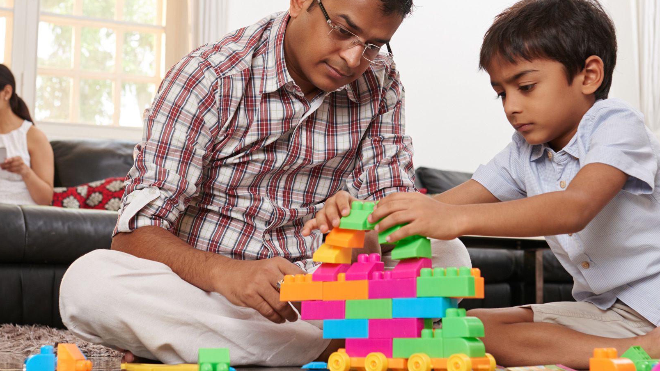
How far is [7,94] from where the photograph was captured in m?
3.15

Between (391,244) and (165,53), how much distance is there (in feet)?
11.8

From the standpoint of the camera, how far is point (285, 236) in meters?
1.61

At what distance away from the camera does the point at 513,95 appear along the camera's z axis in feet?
5.24

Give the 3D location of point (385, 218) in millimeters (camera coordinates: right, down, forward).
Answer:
(85, 51, 1240)

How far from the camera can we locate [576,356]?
138 cm

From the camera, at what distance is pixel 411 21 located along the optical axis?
5.06 metres

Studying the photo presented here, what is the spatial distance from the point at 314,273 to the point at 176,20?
366 cm

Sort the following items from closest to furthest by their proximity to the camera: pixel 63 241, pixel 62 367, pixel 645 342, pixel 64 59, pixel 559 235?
1. pixel 62 367
2. pixel 645 342
3. pixel 559 235
4. pixel 63 241
5. pixel 64 59

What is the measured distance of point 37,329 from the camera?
229 centimetres

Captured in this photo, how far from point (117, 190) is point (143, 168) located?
169 cm

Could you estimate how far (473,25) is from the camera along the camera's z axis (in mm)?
5224

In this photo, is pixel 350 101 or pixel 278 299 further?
pixel 350 101

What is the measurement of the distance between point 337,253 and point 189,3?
345 centimetres

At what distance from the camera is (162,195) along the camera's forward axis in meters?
1.43

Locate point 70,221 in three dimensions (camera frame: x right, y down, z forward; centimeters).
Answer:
(-84, 12, 257)

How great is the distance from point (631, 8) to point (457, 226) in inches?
167

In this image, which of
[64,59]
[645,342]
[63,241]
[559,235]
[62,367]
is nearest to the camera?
[62,367]

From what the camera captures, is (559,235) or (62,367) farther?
(559,235)

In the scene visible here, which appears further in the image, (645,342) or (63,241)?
(63,241)

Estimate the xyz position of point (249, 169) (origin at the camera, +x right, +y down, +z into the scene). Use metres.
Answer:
(-0.16, -0.03, 1.56)

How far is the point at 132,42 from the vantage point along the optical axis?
4.64 m

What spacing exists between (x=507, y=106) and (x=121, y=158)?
240cm
